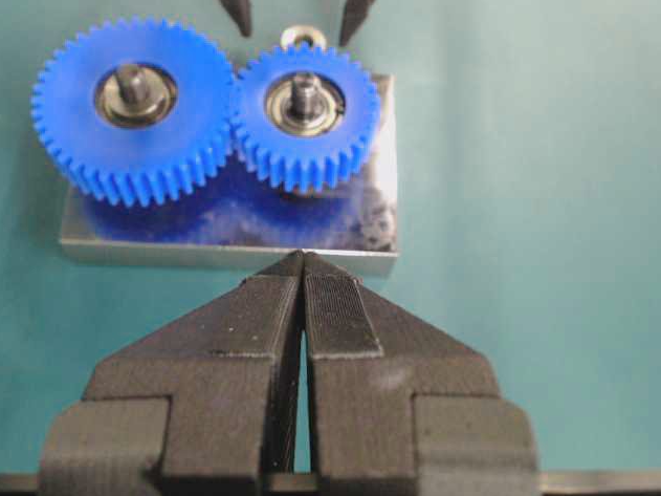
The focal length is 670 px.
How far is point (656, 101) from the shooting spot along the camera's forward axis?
36.2cm

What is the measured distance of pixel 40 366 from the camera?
0.283m

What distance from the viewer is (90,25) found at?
1.198 feet

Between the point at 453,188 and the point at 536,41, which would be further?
the point at 536,41

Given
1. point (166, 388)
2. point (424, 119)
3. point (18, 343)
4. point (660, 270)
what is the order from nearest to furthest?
point (166, 388), point (18, 343), point (660, 270), point (424, 119)

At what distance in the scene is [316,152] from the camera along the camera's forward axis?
26.3 centimetres

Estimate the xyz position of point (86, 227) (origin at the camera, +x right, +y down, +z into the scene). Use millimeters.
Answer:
(-107, -9, 290)

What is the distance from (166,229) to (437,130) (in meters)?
0.149

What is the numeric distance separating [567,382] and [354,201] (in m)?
0.122

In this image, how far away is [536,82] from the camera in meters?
0.364

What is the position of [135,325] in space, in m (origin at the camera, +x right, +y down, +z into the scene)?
(-0.086, 0.034, 0.293)

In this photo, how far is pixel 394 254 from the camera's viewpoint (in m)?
0.291

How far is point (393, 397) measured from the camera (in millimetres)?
76

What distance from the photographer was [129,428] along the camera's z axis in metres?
0.072

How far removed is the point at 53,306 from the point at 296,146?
13.2 cm

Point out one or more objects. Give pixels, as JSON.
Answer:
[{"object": "washer", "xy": [304, 37]}]

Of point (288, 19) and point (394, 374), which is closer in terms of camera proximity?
point (394, 374)

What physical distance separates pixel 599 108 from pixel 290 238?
7.40 inches
